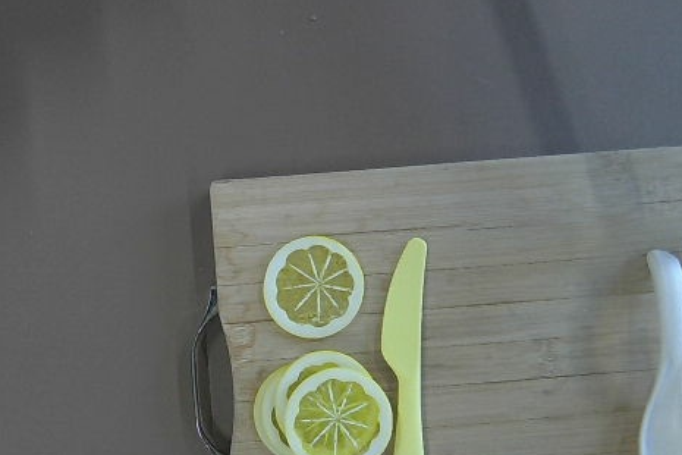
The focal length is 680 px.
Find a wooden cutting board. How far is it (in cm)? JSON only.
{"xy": [541, 317], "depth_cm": 39.7}
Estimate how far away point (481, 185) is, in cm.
40.6
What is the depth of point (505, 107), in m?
0.426
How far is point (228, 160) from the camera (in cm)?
41.8
